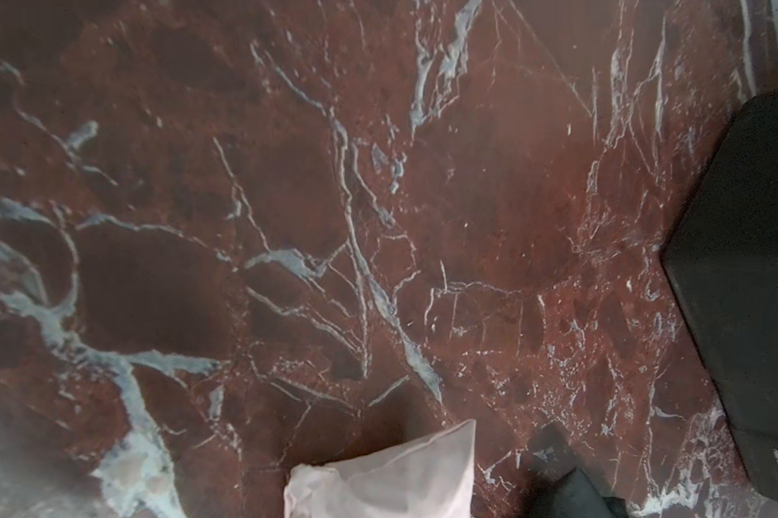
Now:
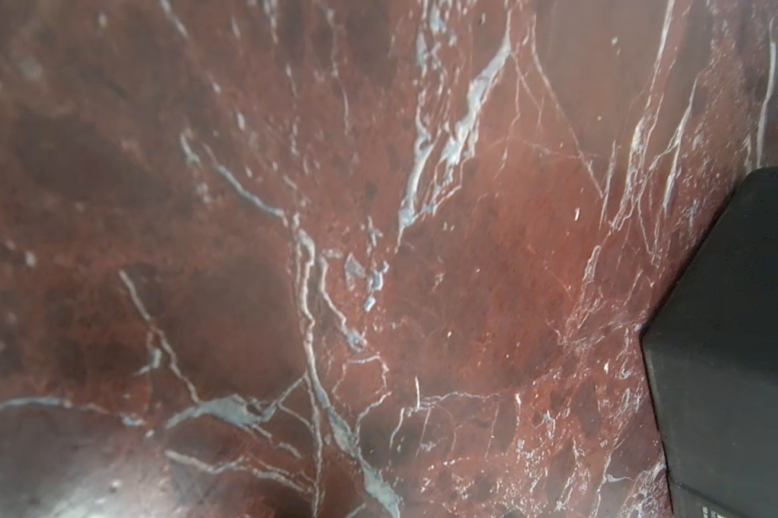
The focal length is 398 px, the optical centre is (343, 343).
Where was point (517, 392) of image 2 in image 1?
[539, 293]
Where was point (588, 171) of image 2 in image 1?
[573, 92]
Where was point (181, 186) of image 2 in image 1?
[251, 80]
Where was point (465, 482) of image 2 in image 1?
[500, 377]
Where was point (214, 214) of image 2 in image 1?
[274, 102]
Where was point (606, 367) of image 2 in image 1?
[628, 284]
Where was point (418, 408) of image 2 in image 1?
[445, 290]
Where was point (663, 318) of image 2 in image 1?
[680, 236]
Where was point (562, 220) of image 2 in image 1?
[556, 134]
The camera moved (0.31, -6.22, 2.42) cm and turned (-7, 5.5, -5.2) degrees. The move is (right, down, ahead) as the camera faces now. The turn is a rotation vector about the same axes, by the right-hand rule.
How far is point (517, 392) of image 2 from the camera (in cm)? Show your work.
Match in image 1: (539, 293)
Lens distortion: small
Corrected for the turn = (539, 293) rotated by (7, -5.5, 5.2) degrees = (503, 262)
Shift in y = 262 - 392 = -130 px
Pixels from centre = 262 - 343 = -81 px
Depth = (focal length * move down - pixels from centre * move ahead) / shift = (398 * (-6.22) - (-81) * 2.42) / (-130) = (-2475.56 - (-196.02)) / (-130) = -2279.54 / (-130) = 17.5 cm
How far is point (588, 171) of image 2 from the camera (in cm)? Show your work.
Match in image 1: (573, 92)
Lens distortion: small, but non-square pixels can throw off triangulation
Depth by eye ~ 16.7 cm
